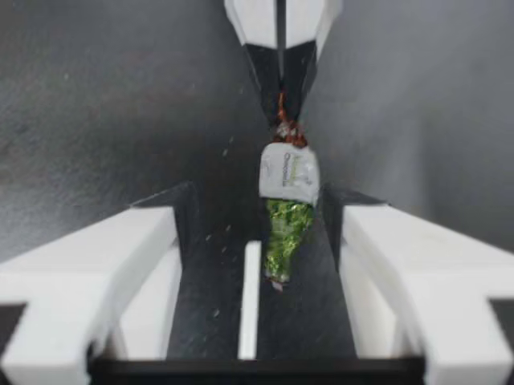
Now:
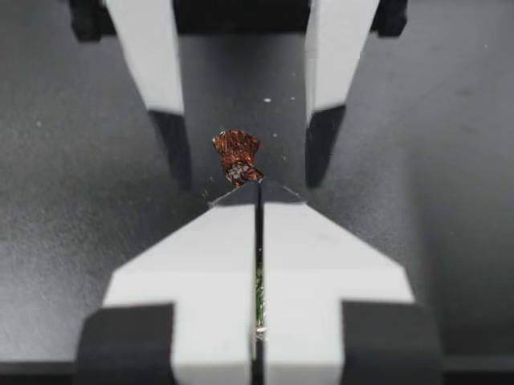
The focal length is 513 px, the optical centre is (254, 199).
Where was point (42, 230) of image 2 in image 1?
[69, 180]
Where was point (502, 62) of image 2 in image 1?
out of view
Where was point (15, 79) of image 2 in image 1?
[43, 31]
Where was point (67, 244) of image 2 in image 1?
[93, 194]
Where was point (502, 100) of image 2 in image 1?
out of view
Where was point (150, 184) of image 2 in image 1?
[173, 142]
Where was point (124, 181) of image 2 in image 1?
[147, 137]
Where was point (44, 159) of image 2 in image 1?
[71, 111]
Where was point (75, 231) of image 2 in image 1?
[100, 182]
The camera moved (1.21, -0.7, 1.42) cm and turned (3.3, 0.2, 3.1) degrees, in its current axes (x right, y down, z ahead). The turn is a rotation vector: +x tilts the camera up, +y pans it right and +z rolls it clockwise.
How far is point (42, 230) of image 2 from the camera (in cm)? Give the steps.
Same point in image 1: (69, 180)
Lens distortion: small
Corrected for the turn = (69, 180) rotated by (-3.3, -0.2, -3.1) degrees = (67, 220)
Shift in x = 67 − 42 = 25 px
Pixels from centre = 67 − 254 = -187 px
Depth = (focal length × move right − pixels from centre × move ahead) ÷ shift = (513 × 1.21 − (-187) × 1.42) ÷ 25 = (620.73 − (-265.54)) ÷ 25 = 886.27 ÷ 25 = 35.5 cm
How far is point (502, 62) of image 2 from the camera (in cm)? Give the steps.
Same point in image 1: out of view, so can't triangulate
Depth by eye ≈ 47.1 cm
